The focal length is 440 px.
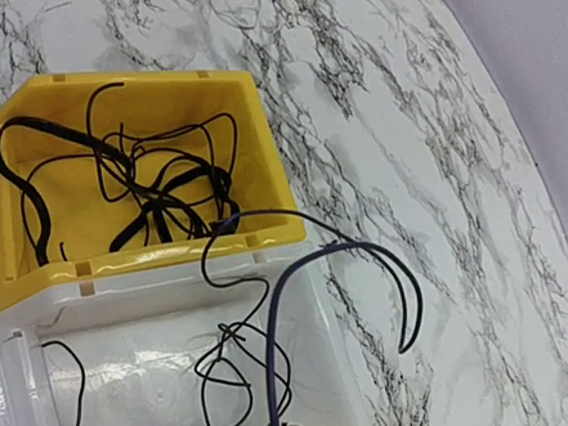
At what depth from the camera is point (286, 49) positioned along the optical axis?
427 mm

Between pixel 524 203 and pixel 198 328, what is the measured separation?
0.43m

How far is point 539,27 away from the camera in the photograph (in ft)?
1.79

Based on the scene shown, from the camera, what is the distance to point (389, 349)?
0.33 m

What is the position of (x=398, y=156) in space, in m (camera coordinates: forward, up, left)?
(0.429, 0.056, -0.114)

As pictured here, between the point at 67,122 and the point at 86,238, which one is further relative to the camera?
the point at 86,238

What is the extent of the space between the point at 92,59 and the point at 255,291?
0.23 meters

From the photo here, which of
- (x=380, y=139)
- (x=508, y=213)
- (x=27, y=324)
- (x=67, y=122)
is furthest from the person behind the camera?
(x=508, y=213)

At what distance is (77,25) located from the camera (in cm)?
33.5

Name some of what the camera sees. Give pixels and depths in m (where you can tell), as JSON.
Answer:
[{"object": "white bin", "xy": [13, 380], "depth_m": 0.185}, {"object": "thin black cable", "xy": [271, 340]}]

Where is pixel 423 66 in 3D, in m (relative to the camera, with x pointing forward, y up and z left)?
(0.526, 0.187, -0.177)

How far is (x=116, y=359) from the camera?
24.6 centimetres

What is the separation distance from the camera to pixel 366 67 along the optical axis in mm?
470

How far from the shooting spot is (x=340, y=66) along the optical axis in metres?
0.45

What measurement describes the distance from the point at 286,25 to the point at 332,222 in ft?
0.74

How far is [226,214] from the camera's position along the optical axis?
297mm

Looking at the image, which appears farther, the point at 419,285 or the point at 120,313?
the point at 419,285

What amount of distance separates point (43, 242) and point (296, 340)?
6.06 inches
